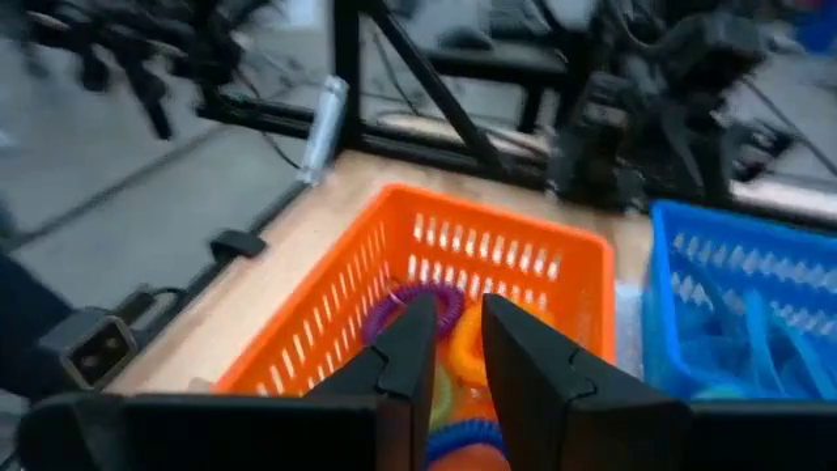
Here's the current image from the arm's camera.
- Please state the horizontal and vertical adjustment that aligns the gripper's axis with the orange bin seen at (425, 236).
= left 0.3 inches and down 0.9 inches
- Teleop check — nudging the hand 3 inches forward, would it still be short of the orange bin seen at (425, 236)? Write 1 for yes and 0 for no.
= 1
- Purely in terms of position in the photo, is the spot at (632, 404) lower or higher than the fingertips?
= lower
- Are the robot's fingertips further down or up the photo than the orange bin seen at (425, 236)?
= down
